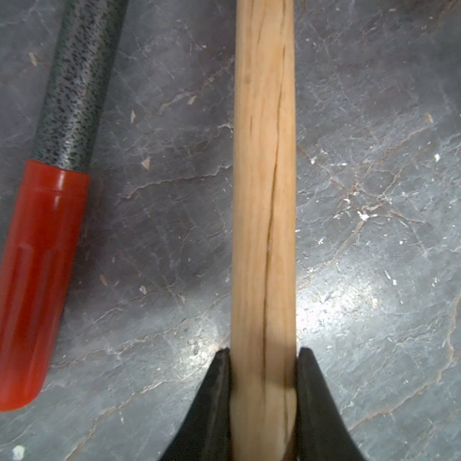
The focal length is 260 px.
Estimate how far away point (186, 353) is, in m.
0.155
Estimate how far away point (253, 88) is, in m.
0.097
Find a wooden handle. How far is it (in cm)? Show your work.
Pixel: (264, 244)
Edges: (233, 230), (295, 230)
Apparent span = 295 - 233 = 62 px
Actual span ~ 2.2 cm
Depth = focal length * actual span / apparent span = 260 * 2.2 / 62 = 9.2 cm
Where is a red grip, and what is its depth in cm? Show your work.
Pixel: (38, 255)
Edges: (3, 411), (58, 168)
Apparent span = sqrt((58 - 3)**2 + (411 - 168)**2) = 249 px
Actual span ~ 11.0 cm
Depth = focal length * actual span / apparent span = 260 * 11.0 / 249 = 11.5 cm
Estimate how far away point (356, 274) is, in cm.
17.0
